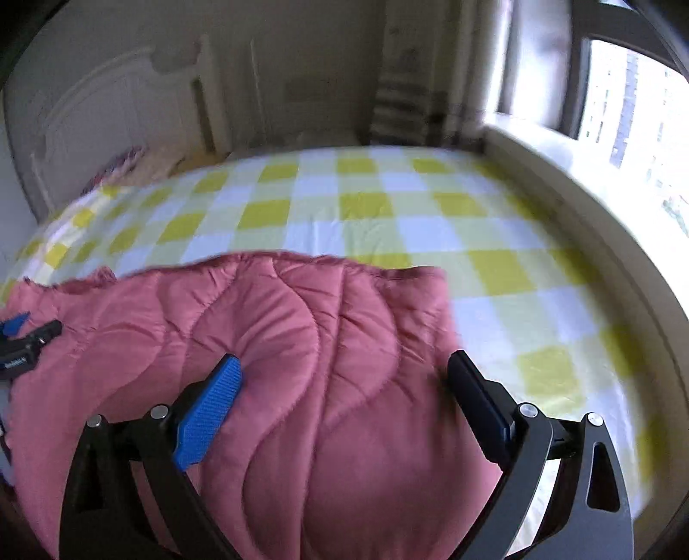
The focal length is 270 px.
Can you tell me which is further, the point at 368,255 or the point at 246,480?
the point at 368,255

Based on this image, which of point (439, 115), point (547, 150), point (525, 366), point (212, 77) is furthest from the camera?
point (212, 77)

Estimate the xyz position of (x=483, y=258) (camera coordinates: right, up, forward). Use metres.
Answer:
(0.128, 0.024, 0.228)

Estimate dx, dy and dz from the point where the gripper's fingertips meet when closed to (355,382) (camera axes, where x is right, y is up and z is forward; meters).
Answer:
(0.003, -0.014, 0.003)

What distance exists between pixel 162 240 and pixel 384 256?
263 millimetres

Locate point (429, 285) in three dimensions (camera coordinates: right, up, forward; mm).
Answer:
(56, -1, 176)

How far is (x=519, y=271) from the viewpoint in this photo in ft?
0.705

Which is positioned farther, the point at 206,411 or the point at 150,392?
the point at 150,392

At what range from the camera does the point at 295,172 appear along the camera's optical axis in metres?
0.357

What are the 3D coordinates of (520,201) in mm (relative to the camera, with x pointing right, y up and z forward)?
(243, 116, 305)

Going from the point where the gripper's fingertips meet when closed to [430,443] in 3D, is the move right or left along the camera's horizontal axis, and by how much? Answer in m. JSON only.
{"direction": "right", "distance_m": 0.039}

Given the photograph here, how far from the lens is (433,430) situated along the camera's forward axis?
11.2 centimetres

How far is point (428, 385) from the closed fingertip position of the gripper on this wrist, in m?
0.045

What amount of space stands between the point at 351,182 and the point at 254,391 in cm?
28.4

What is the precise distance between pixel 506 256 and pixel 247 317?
9.28 inches

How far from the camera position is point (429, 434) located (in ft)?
0.365

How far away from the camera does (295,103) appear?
3.145ft

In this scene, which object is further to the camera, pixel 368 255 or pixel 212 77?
pixel 212 77

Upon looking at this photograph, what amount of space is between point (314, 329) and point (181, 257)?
0.613ft

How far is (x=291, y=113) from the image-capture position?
98.9 centimetres

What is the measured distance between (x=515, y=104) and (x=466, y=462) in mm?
870

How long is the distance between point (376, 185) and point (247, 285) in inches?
8.60

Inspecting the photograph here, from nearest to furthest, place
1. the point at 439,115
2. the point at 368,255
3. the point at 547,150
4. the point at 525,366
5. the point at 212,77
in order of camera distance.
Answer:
1. the point at 525,366
2. the point at 368,255
3. the point at 547,150
4. the point at 439,115
5. the point at 212,77

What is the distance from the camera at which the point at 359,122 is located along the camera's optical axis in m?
1.051

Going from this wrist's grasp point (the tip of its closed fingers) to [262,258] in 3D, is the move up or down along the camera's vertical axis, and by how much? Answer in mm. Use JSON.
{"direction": "up", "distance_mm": 57}

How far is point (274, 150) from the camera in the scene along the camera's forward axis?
891 mm

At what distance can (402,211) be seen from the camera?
281 millimetres
